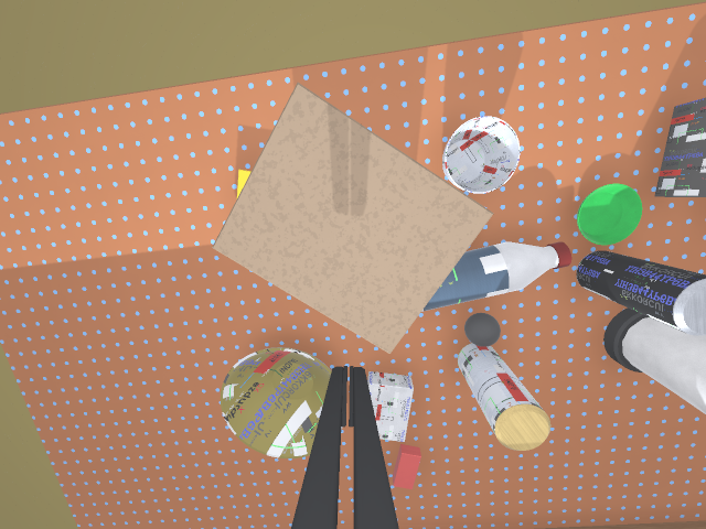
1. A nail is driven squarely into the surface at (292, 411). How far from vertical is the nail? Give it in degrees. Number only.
39
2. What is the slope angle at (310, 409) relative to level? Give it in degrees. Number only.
39
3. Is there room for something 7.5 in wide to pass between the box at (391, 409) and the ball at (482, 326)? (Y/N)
N
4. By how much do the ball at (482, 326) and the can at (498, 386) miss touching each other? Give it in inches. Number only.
0.2
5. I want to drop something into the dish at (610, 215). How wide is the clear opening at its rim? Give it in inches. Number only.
2.7
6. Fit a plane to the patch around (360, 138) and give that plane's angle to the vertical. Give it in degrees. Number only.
90
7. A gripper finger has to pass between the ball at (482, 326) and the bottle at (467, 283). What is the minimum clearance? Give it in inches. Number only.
1.1
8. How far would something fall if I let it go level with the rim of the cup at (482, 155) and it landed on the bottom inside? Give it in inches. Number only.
2.3
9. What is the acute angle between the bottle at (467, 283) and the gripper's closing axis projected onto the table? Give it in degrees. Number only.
16
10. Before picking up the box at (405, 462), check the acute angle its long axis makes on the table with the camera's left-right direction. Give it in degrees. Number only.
80
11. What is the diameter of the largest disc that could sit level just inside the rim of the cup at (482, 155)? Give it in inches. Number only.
2.8
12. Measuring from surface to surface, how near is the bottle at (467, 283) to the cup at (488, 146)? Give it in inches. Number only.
2.7
